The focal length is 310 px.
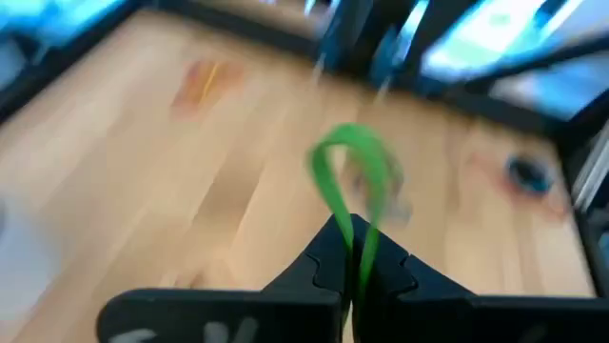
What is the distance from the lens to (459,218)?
38.6cm

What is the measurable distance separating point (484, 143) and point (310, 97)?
0.915 ft

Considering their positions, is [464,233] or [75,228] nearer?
[75,228]

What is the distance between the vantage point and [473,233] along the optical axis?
378 mm

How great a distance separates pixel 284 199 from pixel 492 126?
37.5cm

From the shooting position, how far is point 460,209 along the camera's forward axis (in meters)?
0.395

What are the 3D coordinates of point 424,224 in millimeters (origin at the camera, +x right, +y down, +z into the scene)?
(142, 60, 372)

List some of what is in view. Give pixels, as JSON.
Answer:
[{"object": "green rubber band", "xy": [350, 176]}]

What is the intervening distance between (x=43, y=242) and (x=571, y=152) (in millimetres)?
691

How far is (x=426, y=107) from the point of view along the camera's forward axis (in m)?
0.498

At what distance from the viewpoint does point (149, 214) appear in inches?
12.47

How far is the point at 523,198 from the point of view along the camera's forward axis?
42.5 cm

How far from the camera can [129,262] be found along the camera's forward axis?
288mm

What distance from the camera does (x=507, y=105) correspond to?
0.508 meters

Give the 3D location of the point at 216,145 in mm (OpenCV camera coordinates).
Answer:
(-112, -36, 381)

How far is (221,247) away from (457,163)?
341mm

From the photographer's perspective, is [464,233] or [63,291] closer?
[63,291]

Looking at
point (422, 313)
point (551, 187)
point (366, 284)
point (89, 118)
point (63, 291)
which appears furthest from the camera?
point (551, 187)
